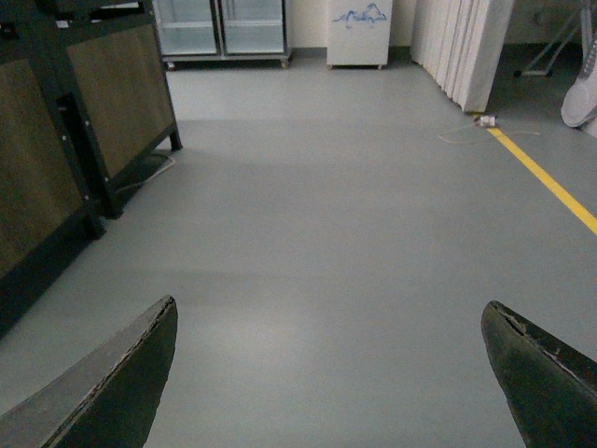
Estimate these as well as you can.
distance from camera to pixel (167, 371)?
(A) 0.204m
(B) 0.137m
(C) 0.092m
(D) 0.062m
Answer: (C)
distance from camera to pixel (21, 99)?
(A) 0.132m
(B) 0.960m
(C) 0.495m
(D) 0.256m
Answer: (B)
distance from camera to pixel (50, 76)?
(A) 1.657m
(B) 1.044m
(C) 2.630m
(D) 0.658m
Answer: (B)
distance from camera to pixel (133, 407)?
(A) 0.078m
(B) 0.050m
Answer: (A)
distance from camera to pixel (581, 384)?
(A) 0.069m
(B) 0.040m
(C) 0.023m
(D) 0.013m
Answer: (A)
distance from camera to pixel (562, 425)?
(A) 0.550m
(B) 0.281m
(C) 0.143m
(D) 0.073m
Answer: (D)
